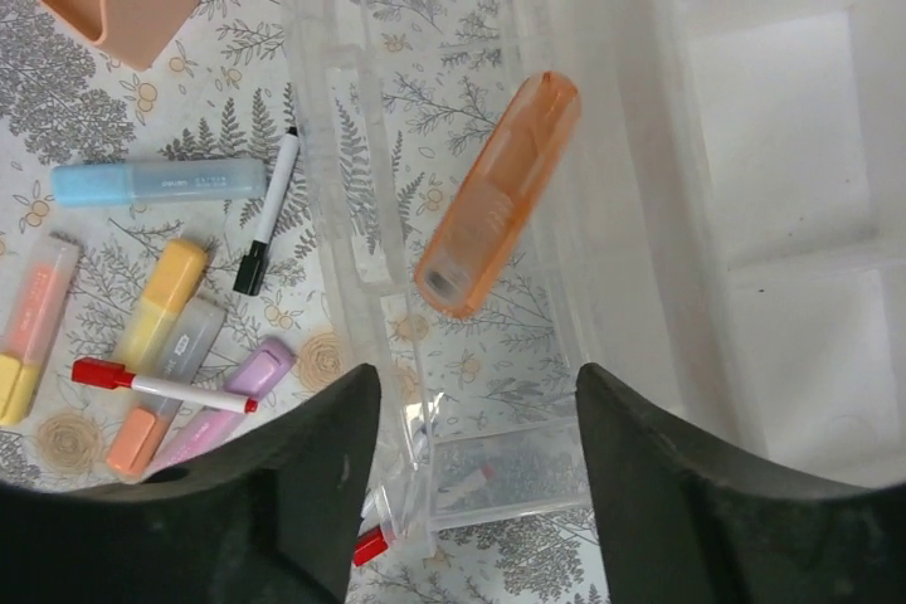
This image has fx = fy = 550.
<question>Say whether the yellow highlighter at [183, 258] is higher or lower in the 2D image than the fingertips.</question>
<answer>In the 2D image, the yellow highlighter at [183, 258] appears higher than the fingertips.</answer>
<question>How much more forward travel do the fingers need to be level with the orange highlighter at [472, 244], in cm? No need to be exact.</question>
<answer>Something like 5 cm.</answer>
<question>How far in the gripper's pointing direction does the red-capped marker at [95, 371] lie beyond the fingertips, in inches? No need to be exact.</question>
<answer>Approx. 4 in.</answer>
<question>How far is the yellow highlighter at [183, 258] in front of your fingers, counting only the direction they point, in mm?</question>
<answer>The yellow highlighter at [183, 258] is 143 mm ahead.</answer>
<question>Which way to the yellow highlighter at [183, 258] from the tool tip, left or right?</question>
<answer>Pretty sure it's left.</answer>
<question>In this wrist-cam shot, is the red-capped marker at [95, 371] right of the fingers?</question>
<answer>No</answer>
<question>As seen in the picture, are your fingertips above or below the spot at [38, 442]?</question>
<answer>The fingertips appear above the spot at [38, 442] in the picture.</answer>
